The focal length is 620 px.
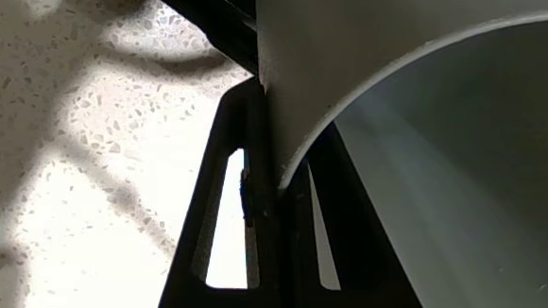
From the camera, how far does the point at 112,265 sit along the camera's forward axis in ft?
1.028

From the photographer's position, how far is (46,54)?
0.257 m

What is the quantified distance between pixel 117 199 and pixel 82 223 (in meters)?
0.022

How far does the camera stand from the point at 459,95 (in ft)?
0.561

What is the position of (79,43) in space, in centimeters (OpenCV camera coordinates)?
(-8.4, -4.8, 25.8)

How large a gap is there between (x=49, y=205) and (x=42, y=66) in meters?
0.071

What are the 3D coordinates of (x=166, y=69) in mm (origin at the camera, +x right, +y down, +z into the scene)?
(-49, -38, 272)

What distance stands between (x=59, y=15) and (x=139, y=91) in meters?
0.048

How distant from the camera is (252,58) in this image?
0.714 ft

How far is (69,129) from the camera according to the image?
275 millimetres

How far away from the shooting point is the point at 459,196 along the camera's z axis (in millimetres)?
165

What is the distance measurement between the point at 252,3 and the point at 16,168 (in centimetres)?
14.9

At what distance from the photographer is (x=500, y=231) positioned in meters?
0.153

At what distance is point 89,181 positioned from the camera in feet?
0.948

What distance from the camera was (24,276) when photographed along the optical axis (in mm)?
304

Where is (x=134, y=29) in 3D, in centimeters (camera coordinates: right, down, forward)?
(-6.1, -5.4, 26.1)
